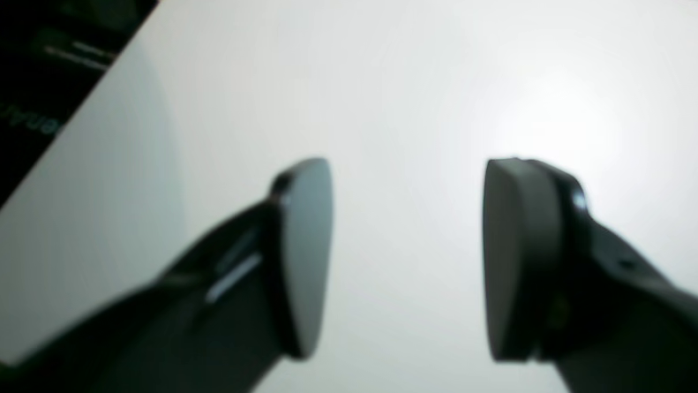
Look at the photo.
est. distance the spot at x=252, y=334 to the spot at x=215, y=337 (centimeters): 1.2
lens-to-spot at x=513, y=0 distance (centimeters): 30.0
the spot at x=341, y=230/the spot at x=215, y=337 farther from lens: spot at x=341, y=230
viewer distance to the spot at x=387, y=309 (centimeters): 22.7
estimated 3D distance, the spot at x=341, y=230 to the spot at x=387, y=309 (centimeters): 4.9
